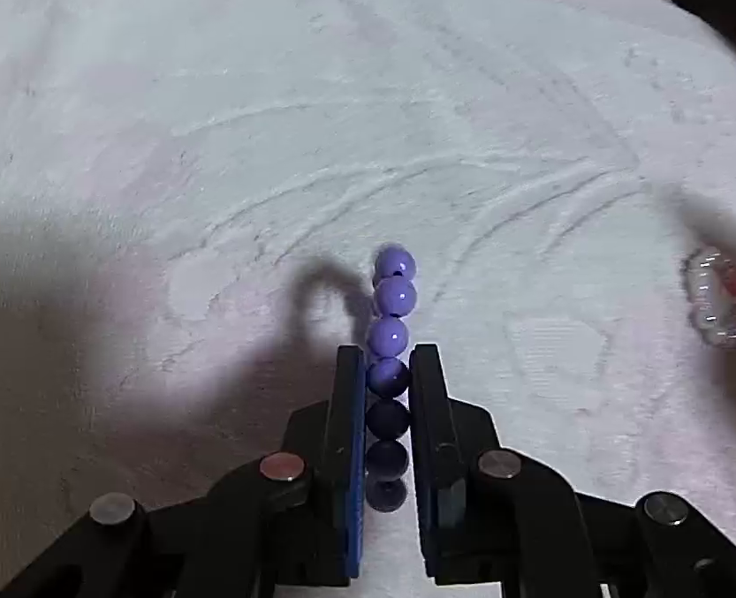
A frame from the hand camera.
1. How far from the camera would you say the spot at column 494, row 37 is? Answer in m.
Estimated at 0.289 meters.
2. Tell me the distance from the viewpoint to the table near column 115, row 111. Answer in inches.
Looks like 7.5 inches.
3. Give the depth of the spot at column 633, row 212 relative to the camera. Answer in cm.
Depth: 21.9 centimeters.
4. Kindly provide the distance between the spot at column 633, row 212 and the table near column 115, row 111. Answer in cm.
22.5 centimeters or so.
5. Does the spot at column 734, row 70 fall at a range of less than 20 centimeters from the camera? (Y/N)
N
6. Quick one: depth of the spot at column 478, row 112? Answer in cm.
23.7 centimeters, roughly.
